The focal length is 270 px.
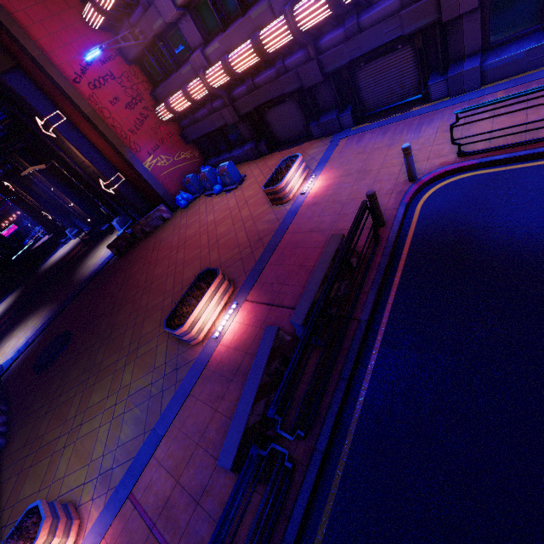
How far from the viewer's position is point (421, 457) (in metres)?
3.95

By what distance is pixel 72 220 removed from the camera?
2906 cm

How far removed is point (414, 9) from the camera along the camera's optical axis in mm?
8375

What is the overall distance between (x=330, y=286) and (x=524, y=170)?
5582mm

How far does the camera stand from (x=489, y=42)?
8641 millimetres

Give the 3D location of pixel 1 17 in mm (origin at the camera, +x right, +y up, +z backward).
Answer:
(-10925, 10273, -10977)

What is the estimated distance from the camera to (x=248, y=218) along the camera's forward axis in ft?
37.1

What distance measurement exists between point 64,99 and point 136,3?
222 inches

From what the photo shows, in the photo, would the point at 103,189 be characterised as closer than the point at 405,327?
No

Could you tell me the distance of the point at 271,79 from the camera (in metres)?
12.3

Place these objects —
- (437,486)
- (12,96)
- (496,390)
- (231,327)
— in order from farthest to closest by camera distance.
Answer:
(12,96), (231,327), (496,390), (437,486)

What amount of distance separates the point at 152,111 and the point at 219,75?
19.0 ft

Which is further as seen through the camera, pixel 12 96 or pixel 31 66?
pixel 12 96

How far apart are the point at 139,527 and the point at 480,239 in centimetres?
885

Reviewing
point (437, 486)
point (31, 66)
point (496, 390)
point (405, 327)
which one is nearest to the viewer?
point (437, 486)

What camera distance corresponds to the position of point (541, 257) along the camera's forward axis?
490cm

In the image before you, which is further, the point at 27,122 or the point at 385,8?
the point at 27,122

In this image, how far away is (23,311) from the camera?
1980cm

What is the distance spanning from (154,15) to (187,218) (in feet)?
29.5

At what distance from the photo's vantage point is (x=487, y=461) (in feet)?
11.8

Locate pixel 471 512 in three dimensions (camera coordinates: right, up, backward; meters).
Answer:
(2.48, -2.99, -3.39)

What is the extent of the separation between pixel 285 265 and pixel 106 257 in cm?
1526

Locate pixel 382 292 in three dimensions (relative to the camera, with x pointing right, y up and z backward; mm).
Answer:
(2471, -464, -6059)
